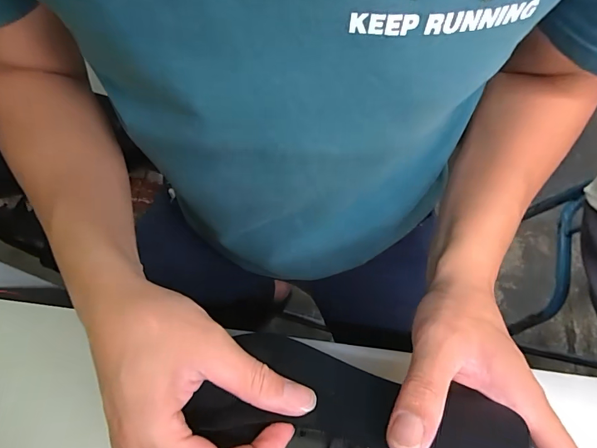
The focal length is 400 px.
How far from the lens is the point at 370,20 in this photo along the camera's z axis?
0.661 ft

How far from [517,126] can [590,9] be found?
0.10 metres

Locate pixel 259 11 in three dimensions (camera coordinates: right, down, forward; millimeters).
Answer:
(-20, -104, 204)

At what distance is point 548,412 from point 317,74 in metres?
0.22

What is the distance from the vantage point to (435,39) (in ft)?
0.69

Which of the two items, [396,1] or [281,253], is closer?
[396,1]

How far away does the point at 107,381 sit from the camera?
0.20m

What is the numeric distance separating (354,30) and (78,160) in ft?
0.71

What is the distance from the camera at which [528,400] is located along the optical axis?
0.22 meters

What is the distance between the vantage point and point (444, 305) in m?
0.25

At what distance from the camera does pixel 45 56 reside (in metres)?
0.31

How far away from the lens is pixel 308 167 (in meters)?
0.28

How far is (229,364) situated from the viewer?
0.22 metres

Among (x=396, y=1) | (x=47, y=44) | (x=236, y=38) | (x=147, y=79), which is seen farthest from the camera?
(x=47, y=44)

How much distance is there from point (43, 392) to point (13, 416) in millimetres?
28

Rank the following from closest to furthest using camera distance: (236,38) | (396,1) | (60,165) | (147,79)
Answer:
(396,1) → (236,38) → (147,79) → (60,165)

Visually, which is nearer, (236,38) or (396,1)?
(396,1)

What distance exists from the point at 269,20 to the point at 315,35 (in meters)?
0.02

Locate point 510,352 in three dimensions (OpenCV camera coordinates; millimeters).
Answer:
(123, 76, 237)

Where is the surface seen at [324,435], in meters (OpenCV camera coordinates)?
(0.015, 0.124, 0.225)

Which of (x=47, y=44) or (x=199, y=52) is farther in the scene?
(x=47, y=44)

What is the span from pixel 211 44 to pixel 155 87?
48 millimetres

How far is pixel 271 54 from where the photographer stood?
8.72 inches
